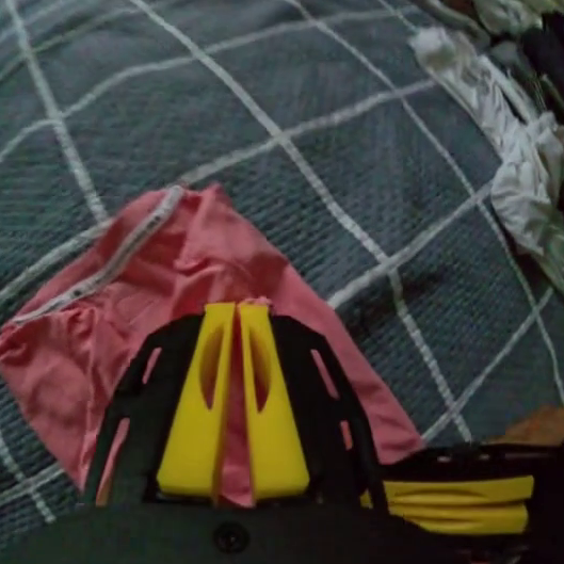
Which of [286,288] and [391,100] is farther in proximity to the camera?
[391,100]

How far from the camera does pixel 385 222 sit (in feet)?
0.88

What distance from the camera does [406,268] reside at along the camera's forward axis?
25.3 cm

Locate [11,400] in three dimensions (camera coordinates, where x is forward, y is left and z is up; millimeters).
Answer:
(165, 216, -93)

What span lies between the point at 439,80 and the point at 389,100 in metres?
0.12

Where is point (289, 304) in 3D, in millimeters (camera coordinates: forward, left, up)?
(217, -6, -16)

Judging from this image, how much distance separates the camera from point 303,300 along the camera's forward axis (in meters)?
0.22

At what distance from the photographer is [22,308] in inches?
7.06

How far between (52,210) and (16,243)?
0.04 meters

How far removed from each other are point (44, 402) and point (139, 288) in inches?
4.60

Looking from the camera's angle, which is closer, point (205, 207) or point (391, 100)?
point (205, 207)

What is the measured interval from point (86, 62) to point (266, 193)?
27.9 cm

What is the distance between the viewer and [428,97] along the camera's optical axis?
0.33 meters

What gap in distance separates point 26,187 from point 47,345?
155mm

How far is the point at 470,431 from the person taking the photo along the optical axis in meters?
0.24

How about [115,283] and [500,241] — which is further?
[500,241]

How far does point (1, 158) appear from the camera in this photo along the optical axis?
0.679 ft

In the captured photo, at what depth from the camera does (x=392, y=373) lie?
0.24 meters

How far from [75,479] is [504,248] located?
47.6 cm

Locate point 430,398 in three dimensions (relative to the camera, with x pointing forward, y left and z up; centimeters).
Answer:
(24.2, -13.5, -9.9)

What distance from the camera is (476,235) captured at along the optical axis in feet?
0.97
